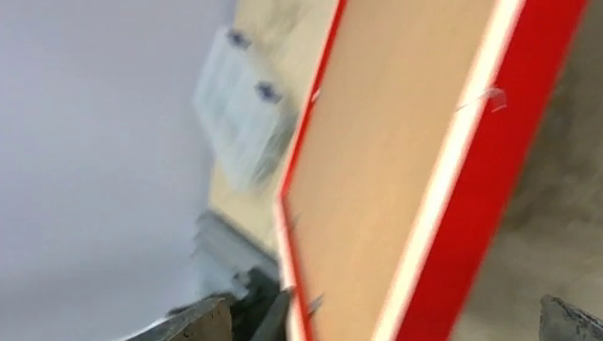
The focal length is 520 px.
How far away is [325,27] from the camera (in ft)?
2.03

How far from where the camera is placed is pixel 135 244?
0.85m

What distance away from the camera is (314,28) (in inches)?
25.12

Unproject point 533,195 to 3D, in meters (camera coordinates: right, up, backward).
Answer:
(0.174, -0.018, -0.372)

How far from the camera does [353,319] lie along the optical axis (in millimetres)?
239

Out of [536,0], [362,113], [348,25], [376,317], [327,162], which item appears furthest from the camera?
[348,25]

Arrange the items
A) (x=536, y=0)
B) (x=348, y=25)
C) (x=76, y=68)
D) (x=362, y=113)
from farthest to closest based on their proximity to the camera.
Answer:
(x=76, y=68)
(x=348, y=25)
(x=362, y=113)
(x=536, y=0)

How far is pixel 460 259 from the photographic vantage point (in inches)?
6.13

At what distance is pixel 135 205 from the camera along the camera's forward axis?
835 mm

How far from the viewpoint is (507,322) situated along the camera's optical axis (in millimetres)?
382

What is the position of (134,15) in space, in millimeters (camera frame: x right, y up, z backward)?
(-220, 207, -770)

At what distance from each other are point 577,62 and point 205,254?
660 mm

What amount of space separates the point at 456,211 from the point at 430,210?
11 millimetres

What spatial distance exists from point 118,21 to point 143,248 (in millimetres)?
334

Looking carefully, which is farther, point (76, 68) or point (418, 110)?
point (76, 68)

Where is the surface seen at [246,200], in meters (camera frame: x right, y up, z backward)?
(-0.075, -0.044, -0.761)

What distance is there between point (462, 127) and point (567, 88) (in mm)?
249

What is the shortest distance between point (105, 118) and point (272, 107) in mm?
276

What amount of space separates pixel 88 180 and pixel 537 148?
632 mm

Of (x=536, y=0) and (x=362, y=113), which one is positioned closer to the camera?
(x=536, y=0)

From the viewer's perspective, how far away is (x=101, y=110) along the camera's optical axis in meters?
0.78

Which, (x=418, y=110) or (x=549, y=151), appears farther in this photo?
(x=549, y=151)

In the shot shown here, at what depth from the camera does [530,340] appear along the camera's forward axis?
14.33 inches
